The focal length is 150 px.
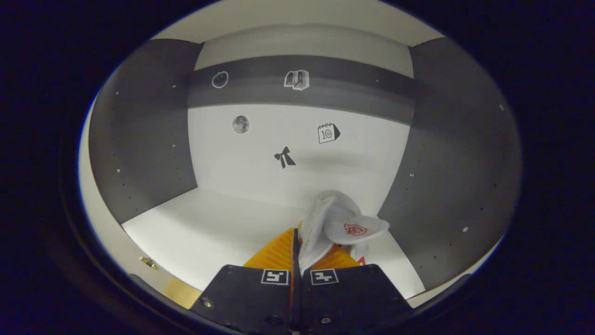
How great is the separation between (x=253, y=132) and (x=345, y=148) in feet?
0.589

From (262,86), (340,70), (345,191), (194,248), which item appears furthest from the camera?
(345,191)

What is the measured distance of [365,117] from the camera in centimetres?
22.9

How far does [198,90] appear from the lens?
0.235 meters

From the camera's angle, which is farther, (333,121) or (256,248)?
(333,121)

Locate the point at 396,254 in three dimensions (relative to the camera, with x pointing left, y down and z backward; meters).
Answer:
(-0.166, 0.160, -0.173)

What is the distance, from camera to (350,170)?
0.278 meters

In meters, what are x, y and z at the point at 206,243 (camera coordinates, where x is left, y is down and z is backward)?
(0.143, 0.126, -0.169)

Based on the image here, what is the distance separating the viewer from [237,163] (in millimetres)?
306

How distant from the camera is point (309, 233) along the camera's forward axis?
0.387ft

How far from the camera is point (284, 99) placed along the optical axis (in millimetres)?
237

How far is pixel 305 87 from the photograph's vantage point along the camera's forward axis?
0.222 m

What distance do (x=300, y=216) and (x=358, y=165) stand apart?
16.6 centimetres

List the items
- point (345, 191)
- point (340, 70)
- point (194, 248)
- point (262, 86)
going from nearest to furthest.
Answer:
point (194, 248) → point (340, 70) → point (262, 86) → point (345, 191)

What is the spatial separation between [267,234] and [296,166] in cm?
15.4

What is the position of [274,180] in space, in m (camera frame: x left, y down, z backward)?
(0.051, 0.022, -0.312)

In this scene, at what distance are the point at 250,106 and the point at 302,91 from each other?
102 millimetres

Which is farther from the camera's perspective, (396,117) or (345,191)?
(345,191)

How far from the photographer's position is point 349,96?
21.7 cm

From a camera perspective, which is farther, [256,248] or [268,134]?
[268,134]

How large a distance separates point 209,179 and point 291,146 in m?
0.243

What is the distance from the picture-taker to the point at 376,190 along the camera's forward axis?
0.288 metres

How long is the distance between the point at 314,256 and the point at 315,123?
0.230 metres
